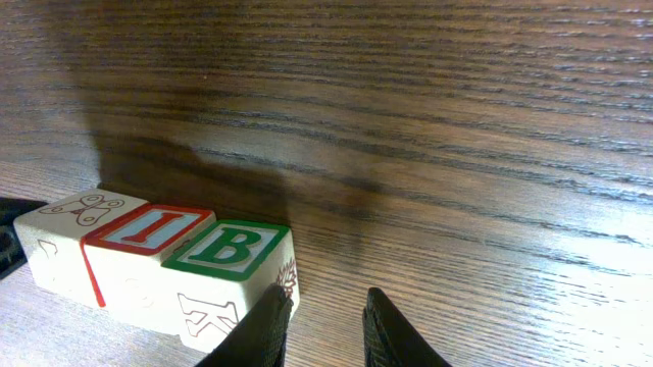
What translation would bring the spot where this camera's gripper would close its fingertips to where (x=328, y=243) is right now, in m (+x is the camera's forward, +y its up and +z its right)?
(0.014, 0.015, 0.002)

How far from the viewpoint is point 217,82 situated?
0.100 m

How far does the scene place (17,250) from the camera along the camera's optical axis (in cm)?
11.8

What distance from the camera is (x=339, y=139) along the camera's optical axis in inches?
3.71

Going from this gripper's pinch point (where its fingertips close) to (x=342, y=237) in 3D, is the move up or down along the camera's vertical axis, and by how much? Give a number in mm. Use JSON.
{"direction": "up", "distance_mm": 17}

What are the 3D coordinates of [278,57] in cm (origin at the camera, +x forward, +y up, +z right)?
(9.1, 3.5, -1.3)

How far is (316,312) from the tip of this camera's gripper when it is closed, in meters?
0.030

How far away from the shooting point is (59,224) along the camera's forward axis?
0.111 m

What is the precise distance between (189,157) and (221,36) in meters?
0.043

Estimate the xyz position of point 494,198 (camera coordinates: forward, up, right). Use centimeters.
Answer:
(8.6, -0.4, 4.5)

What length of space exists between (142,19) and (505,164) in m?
0.113

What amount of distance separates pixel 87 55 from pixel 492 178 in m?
0.135

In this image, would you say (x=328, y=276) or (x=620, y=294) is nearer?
(x=620, y=294)

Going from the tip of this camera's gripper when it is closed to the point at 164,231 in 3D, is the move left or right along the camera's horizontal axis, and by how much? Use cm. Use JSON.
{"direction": "left", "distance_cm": 5.1}

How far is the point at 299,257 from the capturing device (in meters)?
0.115

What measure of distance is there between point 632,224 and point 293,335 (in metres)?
0.113

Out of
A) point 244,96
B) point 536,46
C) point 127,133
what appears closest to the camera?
point 536,46

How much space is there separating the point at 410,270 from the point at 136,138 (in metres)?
0.106

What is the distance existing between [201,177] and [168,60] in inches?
1.55

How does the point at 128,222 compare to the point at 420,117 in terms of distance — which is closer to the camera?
the point at 420,117

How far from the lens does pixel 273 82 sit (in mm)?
94

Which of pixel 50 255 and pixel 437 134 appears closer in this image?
pixel 437 134

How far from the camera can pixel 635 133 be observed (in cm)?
7.1

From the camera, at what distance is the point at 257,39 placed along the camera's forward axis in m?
0.091

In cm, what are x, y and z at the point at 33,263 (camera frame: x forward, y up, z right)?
(11.8, -2.9, -10.5)

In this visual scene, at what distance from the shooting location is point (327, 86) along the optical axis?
0.090m

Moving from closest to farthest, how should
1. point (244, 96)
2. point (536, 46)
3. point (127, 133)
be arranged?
point (536, 46)
point (244, 96)
point (127, 133)
